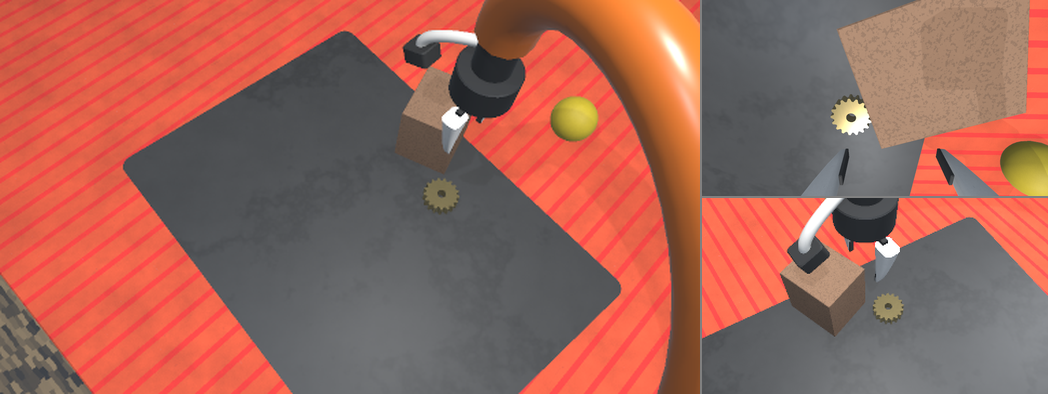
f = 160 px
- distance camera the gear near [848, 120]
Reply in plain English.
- It's about 199 mm away.
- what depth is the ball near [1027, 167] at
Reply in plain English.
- About 180 mm from the camera.
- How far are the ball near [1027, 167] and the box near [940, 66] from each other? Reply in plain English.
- It comes to 191 mm.
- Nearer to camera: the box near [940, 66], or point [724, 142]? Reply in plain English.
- It looks like the box near [940, 66] is nearer.
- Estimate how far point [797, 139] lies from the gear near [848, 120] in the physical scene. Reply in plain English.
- About 88 mm.
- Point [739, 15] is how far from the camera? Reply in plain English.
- Point [739, 15] sits about 168 mm away.
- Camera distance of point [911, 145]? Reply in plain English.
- I'd estimate 227 mm.
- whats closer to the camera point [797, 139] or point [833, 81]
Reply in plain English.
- Point [833, 81] is nearer.
